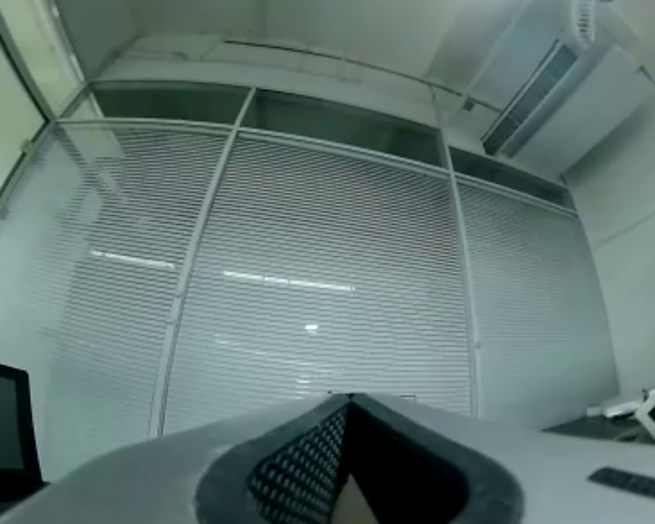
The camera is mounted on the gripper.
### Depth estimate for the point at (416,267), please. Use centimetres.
123.1 cm.

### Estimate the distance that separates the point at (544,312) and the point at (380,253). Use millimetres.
1039 mm.

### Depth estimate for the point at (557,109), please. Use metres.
1.262 m.

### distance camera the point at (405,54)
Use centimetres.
176.9 cm.

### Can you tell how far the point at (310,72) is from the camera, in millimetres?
1701 mm.

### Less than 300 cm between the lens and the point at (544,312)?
Yes.

